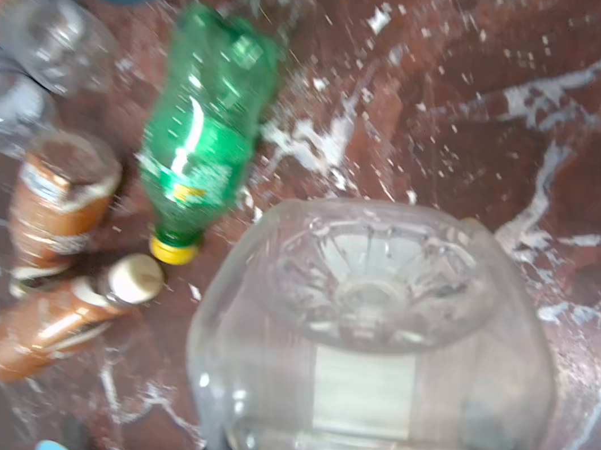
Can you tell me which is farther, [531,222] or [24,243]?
[24,243]

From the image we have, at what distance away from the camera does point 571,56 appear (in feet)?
0.539

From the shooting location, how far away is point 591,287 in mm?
171

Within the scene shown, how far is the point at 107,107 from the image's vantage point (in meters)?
0.346

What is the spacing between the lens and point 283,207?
258mm

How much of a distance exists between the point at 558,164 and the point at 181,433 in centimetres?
33.0

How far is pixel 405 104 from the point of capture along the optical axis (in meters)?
0.210

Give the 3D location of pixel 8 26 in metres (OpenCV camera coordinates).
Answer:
(-0.204, -0.133, 0.294)

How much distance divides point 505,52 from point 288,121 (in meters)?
0.135

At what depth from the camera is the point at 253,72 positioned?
0.206 metres

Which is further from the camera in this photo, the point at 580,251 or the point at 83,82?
the point at 83,82

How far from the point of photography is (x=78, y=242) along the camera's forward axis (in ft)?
1.099

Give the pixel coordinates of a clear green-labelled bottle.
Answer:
(370, 363)

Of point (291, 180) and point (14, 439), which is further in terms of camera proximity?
point (14, 439)

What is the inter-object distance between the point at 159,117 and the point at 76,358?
0.278m

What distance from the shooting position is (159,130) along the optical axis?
22.8 cm

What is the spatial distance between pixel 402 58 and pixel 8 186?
1.397ft

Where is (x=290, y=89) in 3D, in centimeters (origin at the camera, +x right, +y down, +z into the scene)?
(-0.5, -8.3, 24.9)
